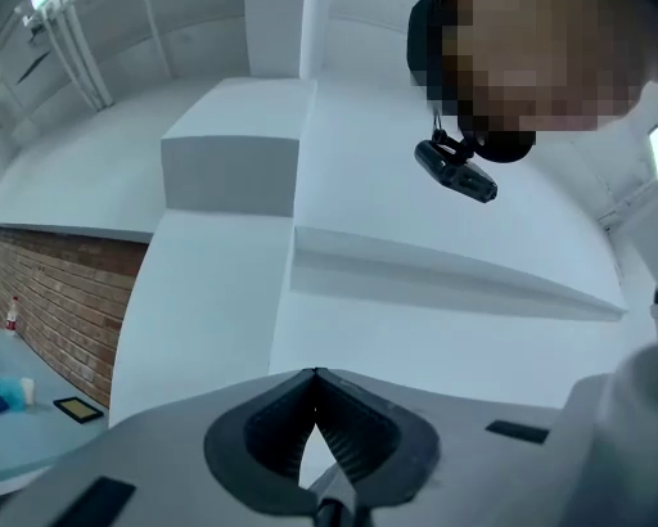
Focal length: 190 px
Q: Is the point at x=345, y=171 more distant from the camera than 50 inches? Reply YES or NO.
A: NO
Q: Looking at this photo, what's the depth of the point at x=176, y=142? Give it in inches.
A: 14.9
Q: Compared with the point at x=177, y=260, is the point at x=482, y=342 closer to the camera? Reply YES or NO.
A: NO
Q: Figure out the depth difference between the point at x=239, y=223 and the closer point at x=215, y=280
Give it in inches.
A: 2.8
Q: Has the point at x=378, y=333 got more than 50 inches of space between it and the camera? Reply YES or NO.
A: NO
